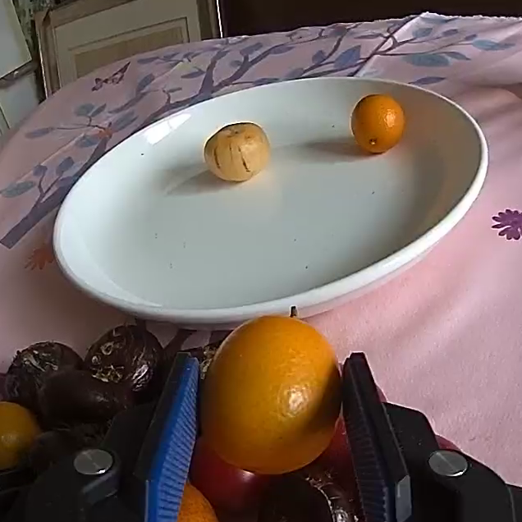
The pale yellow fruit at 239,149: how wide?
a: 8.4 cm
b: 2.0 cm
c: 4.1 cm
c
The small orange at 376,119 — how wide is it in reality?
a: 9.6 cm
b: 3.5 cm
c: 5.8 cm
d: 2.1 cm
b
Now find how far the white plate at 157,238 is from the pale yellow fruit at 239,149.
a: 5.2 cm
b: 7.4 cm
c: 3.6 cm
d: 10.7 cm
b
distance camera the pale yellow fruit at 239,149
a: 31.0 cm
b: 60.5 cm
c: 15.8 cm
a
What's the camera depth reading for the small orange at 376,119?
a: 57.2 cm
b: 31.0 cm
b
